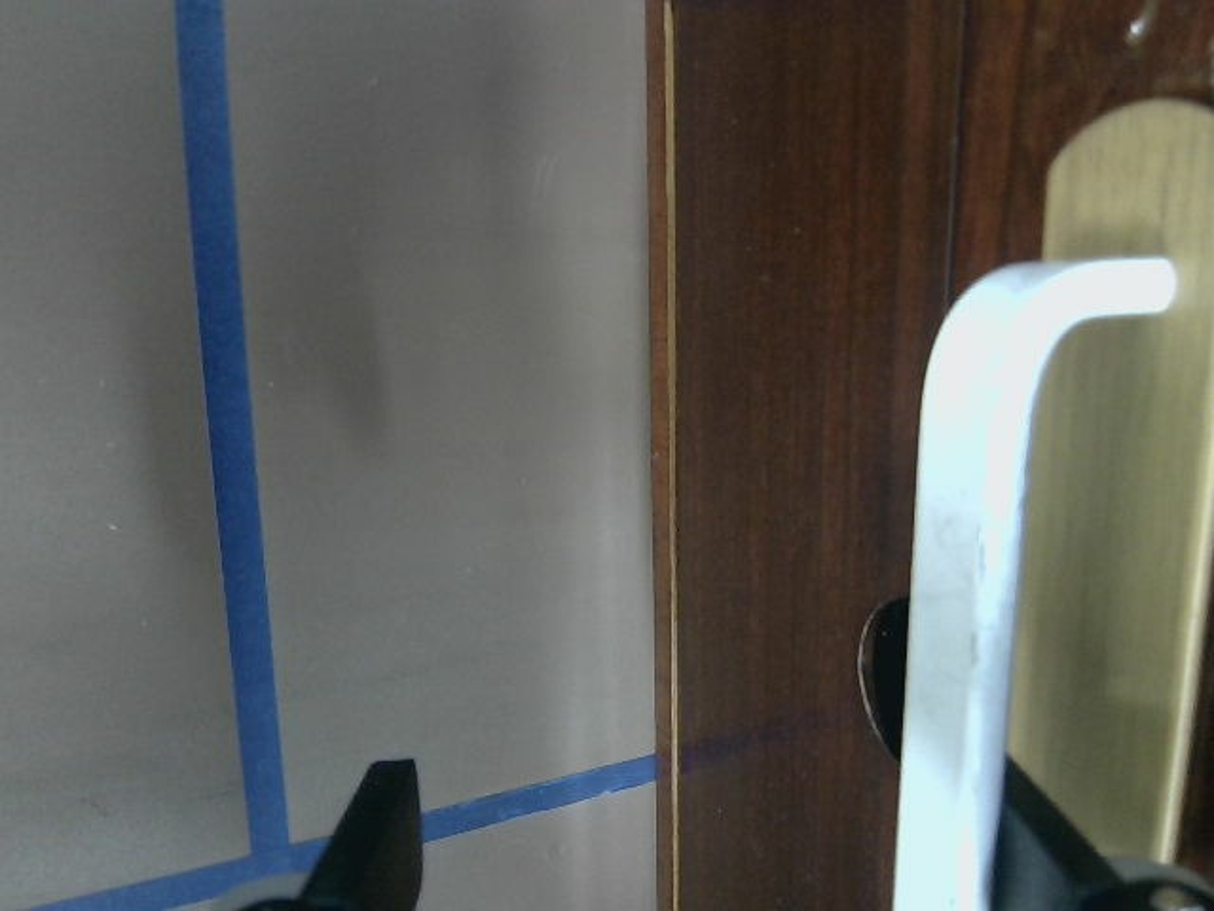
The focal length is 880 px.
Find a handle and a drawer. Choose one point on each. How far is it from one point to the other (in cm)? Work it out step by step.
Handle: at (958, 570), depth ≈ 11.8 cm
Drawer: at (996, 171), depth ≈ 15.1 cm
Gap in the image plane ≈ 6.7 cm
Depth gap = 15.1 - 11.8 = 3.3 cm
Distance = sqrt(gap in the image plane^2 + depth gap^2) = sqrt(6.7^2 + 3.3^2) = 7.5 cm
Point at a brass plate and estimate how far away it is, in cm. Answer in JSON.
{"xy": [1120, 475], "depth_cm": 12.7}
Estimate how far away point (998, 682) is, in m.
0.12
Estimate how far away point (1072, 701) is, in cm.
13.9
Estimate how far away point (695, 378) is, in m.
0.24
